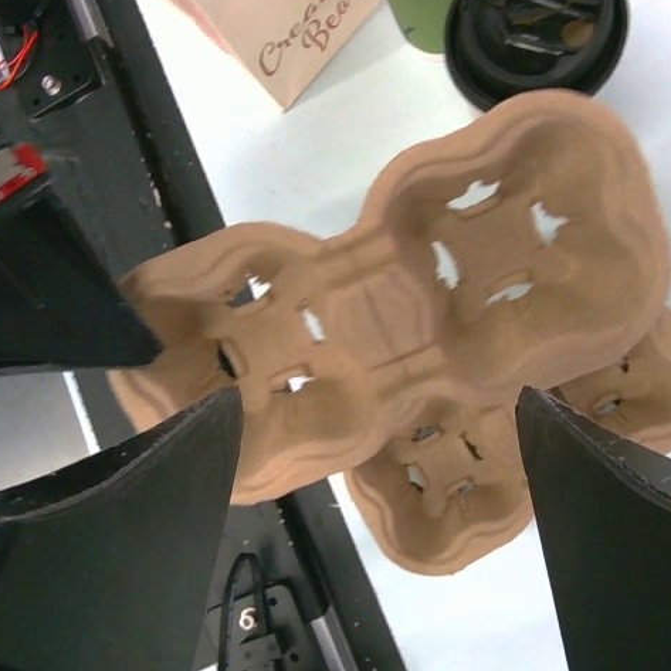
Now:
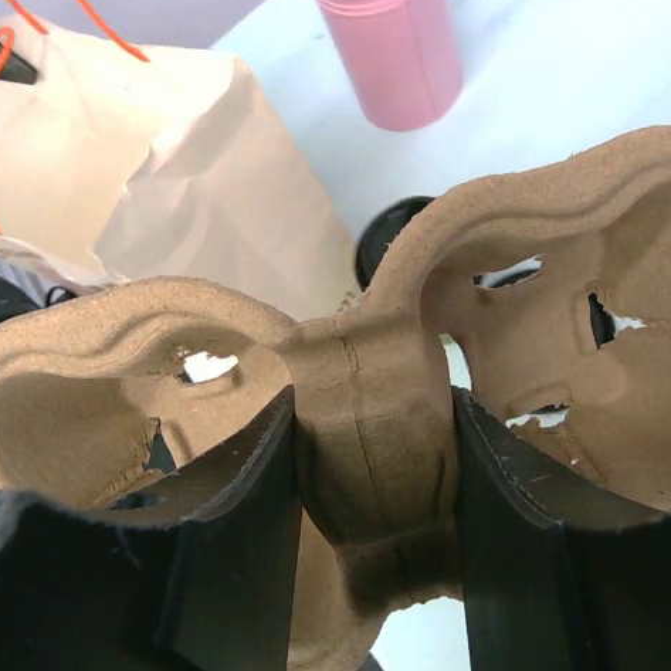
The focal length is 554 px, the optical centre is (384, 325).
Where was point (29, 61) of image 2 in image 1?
out of view
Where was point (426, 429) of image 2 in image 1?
moved
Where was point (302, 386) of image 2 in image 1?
moved
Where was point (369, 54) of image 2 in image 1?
out of view
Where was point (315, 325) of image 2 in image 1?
moved
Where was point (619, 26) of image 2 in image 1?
out of view
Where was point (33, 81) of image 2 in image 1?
out of view
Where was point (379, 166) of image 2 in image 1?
out of view
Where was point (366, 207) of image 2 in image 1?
out of view
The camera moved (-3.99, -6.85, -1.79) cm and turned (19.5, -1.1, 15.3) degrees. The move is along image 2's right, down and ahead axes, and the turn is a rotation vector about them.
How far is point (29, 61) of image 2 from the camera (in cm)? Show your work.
In image 1: out of view, so can't triangulate
Estimated depth: about 32.5 cm
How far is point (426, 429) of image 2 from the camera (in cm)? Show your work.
In image 1: it moved, so can't triangulate
Estimated depth: about 11.1 cm
